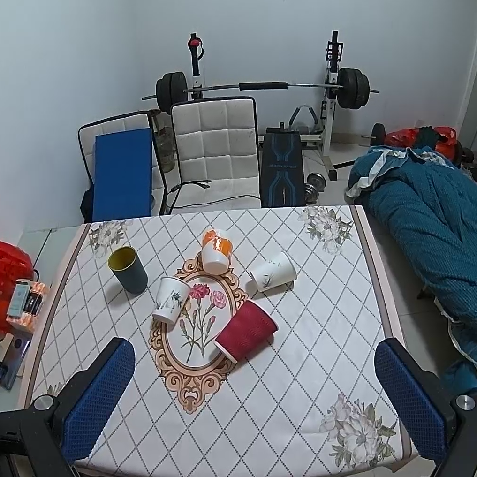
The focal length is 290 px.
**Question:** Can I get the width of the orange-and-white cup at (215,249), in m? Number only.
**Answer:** 0.073

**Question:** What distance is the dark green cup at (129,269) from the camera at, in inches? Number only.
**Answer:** 23.3

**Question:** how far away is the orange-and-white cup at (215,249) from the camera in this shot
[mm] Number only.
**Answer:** 656

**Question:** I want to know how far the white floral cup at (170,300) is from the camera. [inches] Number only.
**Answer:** 23.0

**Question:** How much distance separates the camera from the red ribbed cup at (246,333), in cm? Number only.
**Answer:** 52.6

